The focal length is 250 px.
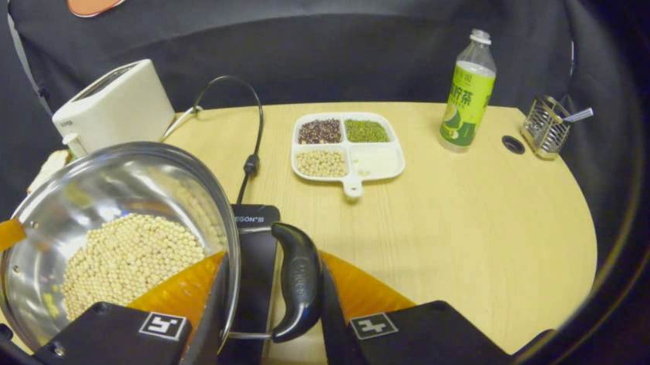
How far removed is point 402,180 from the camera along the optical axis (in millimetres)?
330

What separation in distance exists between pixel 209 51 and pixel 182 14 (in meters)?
0.13

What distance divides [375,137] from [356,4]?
35.1cm

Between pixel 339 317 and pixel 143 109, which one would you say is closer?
pixel 339 317

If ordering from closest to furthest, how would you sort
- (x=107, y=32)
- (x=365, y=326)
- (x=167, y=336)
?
(x=167, y=336) < (x=365, y=326) < (x=107, y=32)

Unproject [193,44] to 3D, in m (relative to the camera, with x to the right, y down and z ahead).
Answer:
(-0.279, -0.354, 0.416)

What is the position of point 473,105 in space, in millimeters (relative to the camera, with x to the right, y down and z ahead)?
(223, -113, 296)

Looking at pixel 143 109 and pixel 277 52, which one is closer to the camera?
pixel 143 109

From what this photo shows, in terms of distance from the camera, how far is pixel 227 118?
17.02 inches

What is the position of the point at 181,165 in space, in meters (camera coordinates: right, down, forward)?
(-0.108, -0.013, 0.164)

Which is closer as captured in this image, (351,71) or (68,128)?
(68,128)

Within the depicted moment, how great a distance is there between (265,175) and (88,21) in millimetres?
641

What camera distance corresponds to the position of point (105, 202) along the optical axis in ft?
0.57

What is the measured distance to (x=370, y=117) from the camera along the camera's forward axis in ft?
1.33

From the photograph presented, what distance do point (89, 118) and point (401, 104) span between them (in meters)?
0.54

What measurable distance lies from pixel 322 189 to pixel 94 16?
700mm

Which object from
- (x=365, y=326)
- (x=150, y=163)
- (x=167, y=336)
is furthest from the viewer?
(x=150, y=163)

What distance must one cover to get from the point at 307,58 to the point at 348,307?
54.9 cm

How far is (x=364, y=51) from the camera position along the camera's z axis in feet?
1.61

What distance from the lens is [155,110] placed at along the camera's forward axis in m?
0.35

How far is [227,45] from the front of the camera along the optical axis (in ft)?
1.44

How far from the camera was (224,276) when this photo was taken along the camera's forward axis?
4.28 inches

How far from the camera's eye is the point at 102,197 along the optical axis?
172 mm
